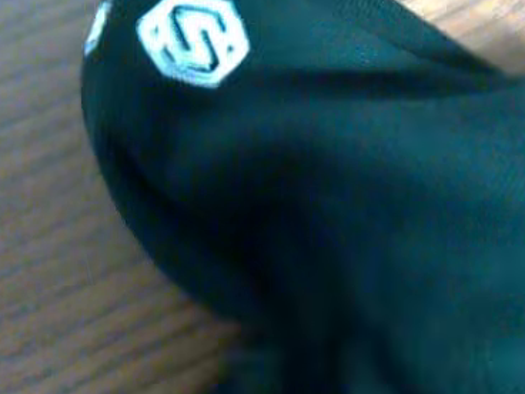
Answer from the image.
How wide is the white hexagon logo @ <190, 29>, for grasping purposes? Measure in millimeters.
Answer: 20 millimetres
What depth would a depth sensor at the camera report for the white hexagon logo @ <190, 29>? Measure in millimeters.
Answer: 96 millimetres
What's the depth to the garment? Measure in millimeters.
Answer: 100 millimetres
